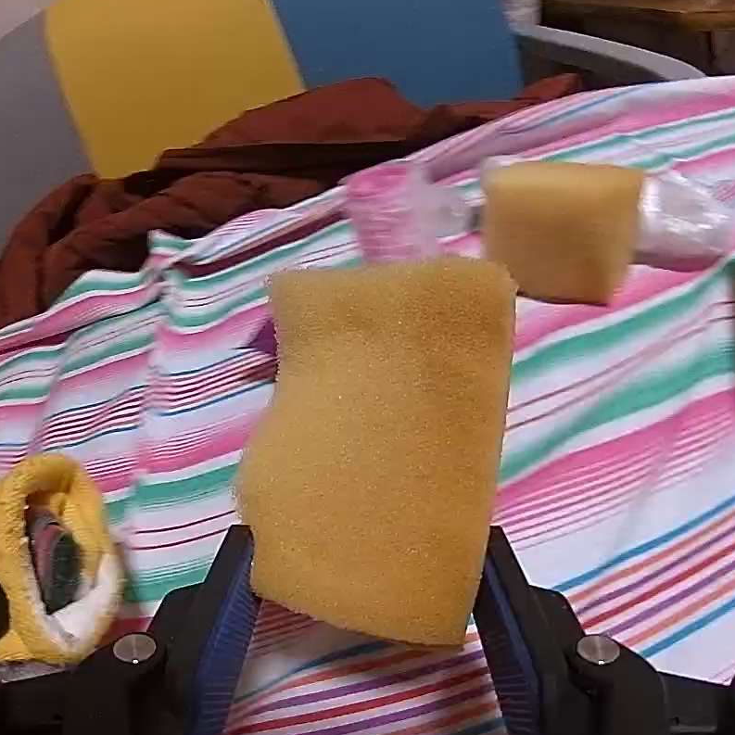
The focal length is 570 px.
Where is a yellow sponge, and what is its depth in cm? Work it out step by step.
Position in the image: (368, 474)
Edge pixels: (342, 626), (404, 263)
Size in pixels = sqrt((404 - 342)**2 + (626 - 263)**2) = 368 px
Real size ~ 7.1 cm
Distance from the camera = focal length * real size / size in pixels = 570 * 7.1 / 368 = 11.0 cm
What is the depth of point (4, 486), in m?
0.129
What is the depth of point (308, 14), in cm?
77.0
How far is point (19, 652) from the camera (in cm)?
11.5
